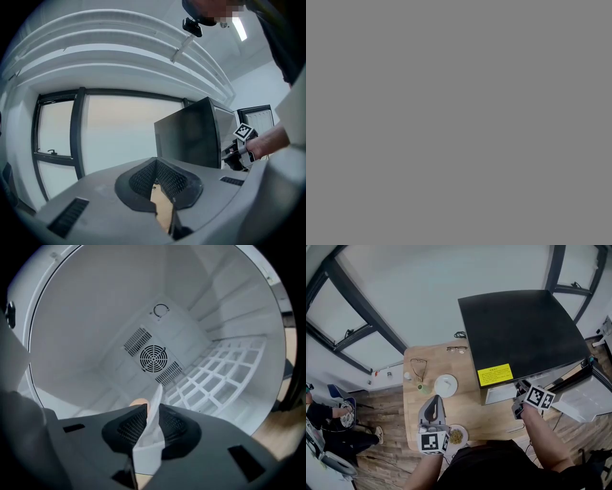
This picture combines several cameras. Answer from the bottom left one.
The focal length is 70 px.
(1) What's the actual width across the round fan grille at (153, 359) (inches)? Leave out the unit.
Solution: 3.3
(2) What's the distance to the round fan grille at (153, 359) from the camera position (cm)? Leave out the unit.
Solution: 21.4
